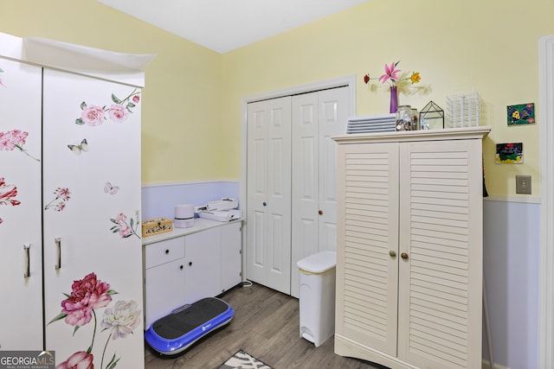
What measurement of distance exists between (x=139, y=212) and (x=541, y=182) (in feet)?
8.22

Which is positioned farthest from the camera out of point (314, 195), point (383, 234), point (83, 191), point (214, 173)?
point (214, 173)

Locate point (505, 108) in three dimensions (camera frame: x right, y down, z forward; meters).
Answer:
(1.47, -0.49, 1.71)

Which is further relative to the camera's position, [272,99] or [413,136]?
[272,99]

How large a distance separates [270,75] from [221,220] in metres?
1.65

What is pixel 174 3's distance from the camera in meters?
2.25

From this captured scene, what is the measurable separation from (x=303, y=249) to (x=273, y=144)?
1.15 meters

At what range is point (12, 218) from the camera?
1277 millimetres

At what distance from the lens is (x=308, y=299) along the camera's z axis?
207cm

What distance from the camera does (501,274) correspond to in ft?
5.71

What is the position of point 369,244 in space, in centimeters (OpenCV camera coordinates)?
(63, 41, 182)

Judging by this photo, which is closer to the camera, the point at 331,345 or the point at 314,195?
the point at 331,345

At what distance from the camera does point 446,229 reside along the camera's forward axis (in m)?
1.56

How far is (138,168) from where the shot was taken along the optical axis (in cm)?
171

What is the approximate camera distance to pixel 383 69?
2178 millimetres

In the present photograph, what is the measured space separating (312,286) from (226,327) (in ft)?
2.80

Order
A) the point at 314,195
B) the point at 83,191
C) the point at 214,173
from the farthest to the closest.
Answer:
1. the point at 214,173
2. the point at 314,195
3. the point at 83,191

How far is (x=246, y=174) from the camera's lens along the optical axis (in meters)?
3.13

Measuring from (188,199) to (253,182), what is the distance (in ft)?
2.45

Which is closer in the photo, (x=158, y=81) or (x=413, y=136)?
(x=413, y=136)

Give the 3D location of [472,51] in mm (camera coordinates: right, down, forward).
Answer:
(1327, -906, 1815)

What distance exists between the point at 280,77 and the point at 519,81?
192 cm

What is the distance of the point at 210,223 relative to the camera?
9.08ft
